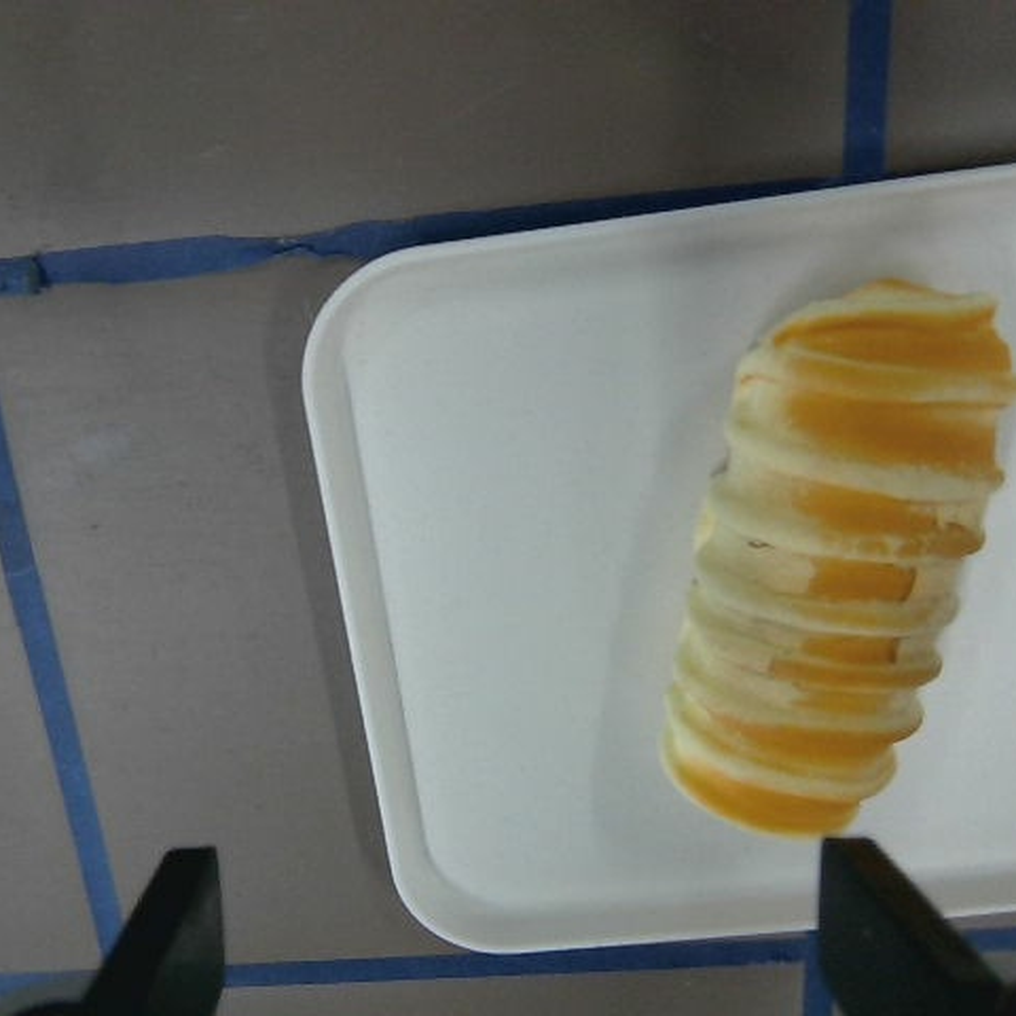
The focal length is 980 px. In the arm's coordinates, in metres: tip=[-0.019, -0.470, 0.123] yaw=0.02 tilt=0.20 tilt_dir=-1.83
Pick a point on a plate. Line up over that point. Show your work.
Plate: at (517, 392)
Going straight down, the gripper lands at: (507, 588)
Error right in the image ≈ 0.002 m
Error up in the image ≈ 0.057 m
Image right, in the arm's axes = (cos(yaw), sin(yaw)) = (cos(0.02), sin(0.02)) = (1.000, 0.020)
Image up, in the arm's axes = (-sin(yaw), cos(yaw)) = (-0.020, 1.000)
Move = error right · image right + error up · image up = 0.002 · (1.000, 0.020) + 0.057 · (-0.020, 1.000) = (0.001, 0.057) m
New position = tip + move = (-0.019, -0.470) + (0.001, 0.057) = (-0.018, -0.413) m
Distance to move = √(0.001² + 0.057²) = 0.057 m
Lined up already (within 0.02 m)? 0.057 ≥ 0.02, so no
